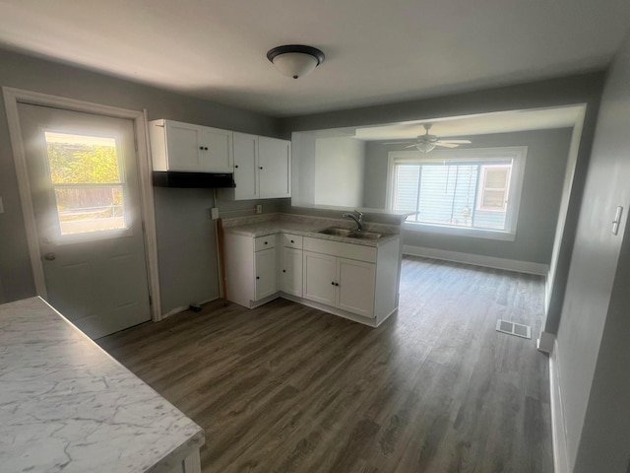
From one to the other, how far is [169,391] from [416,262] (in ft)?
14.8

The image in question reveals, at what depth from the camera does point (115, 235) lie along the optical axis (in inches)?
110

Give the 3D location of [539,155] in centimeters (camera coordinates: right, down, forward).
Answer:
(358, -129, 471)

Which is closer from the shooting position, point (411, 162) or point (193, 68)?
point (193, 68)

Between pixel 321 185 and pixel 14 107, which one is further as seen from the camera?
pixel 321 185

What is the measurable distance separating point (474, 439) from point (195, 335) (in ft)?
7.93

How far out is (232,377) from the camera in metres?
2.30

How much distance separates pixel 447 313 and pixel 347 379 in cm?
172

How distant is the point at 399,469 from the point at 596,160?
238cm

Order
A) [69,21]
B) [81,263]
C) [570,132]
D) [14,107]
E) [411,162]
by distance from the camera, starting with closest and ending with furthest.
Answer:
[69,21], [14,107], [81,263], [570,132], [411,162]

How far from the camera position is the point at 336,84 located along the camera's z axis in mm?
2668

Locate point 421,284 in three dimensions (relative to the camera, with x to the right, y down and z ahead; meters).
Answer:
(1.58, 0.71, 4.39)

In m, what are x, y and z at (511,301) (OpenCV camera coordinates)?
(2.54, 0.83, 3.82)

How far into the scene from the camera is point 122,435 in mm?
688

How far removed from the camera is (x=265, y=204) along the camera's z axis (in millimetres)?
4234

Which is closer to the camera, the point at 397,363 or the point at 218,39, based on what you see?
the point at 218,39

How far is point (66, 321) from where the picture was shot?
48.8 inches

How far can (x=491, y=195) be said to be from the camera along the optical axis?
5316 millimetres

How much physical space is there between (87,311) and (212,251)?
1.33 metres

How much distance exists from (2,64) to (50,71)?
0.26 m

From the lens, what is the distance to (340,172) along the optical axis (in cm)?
600

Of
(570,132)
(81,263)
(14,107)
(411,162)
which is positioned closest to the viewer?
(14,107)

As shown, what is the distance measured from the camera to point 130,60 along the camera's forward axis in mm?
2205
